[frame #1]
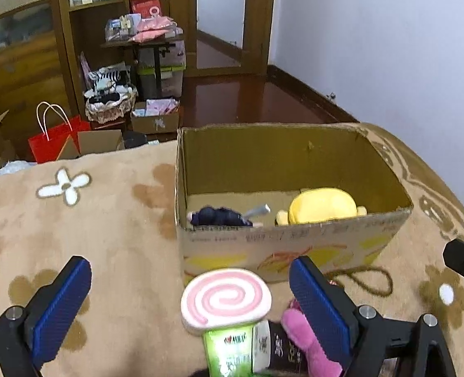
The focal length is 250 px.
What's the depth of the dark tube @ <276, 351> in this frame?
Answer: Roughly 17cm
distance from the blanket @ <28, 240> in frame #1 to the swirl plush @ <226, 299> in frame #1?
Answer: Roughly 28cm
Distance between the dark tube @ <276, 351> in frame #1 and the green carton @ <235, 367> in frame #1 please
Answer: Roughly 4cm
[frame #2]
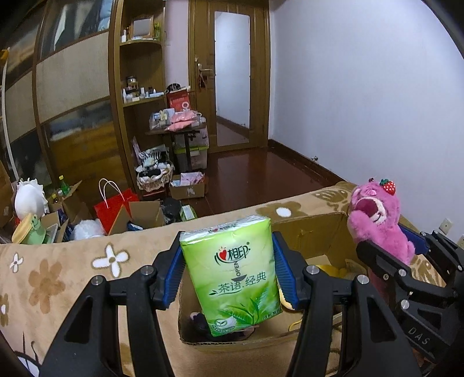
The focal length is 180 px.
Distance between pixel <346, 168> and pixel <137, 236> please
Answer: Roughly 145cm
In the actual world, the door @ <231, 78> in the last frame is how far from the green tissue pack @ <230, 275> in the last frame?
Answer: Roughly 198cm
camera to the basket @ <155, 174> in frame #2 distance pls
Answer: Roughly 110cm
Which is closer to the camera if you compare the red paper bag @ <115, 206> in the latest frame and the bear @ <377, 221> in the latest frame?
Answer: The bear
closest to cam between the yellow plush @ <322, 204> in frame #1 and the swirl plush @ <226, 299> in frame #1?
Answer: The swirl plush
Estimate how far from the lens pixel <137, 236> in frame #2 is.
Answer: Roughly 35cm
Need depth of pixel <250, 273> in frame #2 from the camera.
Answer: Roughly 9cm
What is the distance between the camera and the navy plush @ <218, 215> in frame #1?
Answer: Roughly 20cm
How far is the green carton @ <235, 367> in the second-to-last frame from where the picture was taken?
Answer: Roughly 17cm
